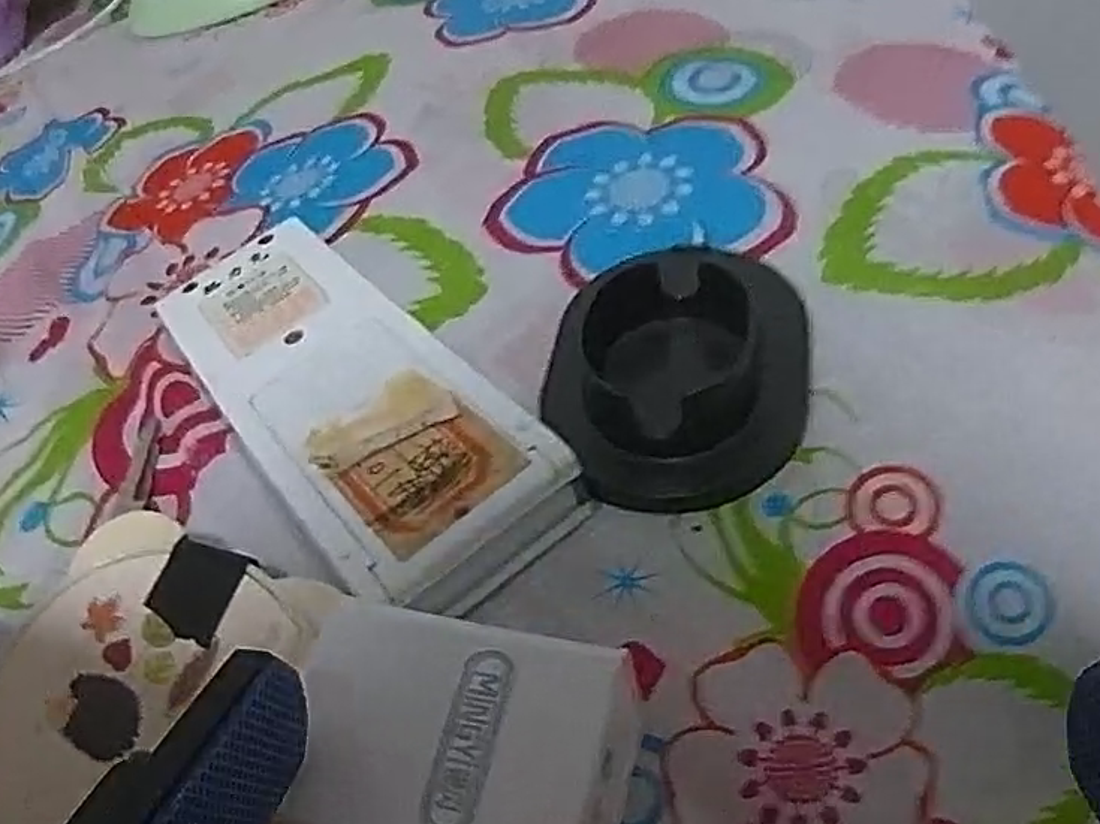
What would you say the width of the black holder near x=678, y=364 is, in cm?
5.3 centimetres.
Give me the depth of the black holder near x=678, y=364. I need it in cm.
18.4 centimetres.
